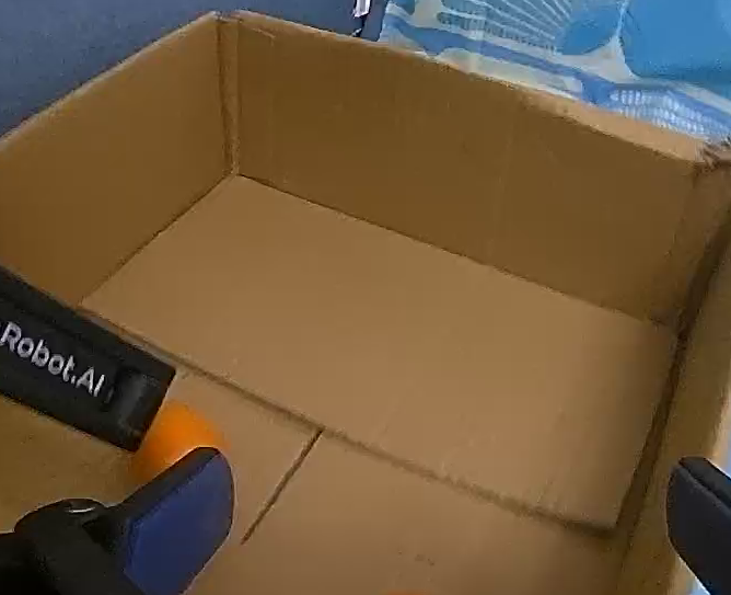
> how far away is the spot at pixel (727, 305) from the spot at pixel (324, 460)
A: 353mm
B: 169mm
B: 169mm
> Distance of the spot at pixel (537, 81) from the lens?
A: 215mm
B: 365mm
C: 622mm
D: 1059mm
C: 622mm
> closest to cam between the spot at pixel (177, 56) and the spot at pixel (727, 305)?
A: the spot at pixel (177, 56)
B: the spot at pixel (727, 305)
B: the spot at pixel (727, 305)
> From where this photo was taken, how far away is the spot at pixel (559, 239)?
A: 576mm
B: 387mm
B: 387mm
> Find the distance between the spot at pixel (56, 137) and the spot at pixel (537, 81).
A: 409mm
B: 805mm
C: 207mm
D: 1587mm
A: 409mm
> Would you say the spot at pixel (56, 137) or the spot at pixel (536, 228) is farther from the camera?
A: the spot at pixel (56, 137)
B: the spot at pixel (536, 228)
B: the spot at pixel (536, 228)
